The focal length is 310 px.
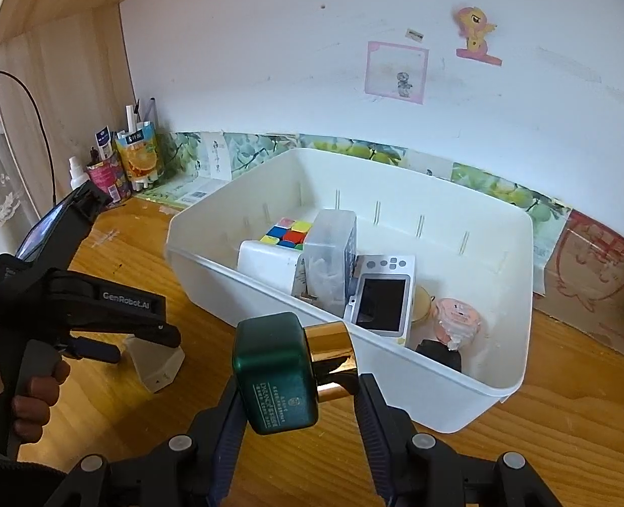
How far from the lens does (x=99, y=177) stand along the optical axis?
0.484 meters

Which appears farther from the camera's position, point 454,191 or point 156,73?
point 156,73

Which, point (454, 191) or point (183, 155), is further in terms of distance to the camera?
point (183, 155)

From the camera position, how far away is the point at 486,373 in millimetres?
206

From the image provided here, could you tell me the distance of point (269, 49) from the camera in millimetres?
362

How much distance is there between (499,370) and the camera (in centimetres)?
17.5

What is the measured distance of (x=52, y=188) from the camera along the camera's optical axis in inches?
17.33

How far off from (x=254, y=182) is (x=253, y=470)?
0.979 feet

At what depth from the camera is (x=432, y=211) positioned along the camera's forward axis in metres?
0.347

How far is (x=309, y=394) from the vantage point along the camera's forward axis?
0.300 ft

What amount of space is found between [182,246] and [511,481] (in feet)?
1.003

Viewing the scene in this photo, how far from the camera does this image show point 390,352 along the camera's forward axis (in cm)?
16.0

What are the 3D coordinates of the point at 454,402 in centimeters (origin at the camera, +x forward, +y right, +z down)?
(15.4, 8.5, 8.4)

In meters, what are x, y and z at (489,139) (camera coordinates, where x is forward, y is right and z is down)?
(0.292, 0.195, -0.134)

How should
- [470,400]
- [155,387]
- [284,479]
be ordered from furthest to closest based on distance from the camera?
[155,387] → [284,479] → [470,400]

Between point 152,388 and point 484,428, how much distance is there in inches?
10.67

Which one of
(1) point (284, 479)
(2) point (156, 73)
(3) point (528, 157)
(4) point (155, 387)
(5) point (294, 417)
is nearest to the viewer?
(5) point (294, 417)

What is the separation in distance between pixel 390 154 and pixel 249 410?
351 millimetres

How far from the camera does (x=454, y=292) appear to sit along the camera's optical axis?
305 mm

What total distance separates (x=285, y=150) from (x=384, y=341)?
1.162 ft

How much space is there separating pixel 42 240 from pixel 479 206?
38.4cm

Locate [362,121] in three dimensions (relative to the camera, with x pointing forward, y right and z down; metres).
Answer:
(0.364, 0.064, -0.167)

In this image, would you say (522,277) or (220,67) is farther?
(220,67)
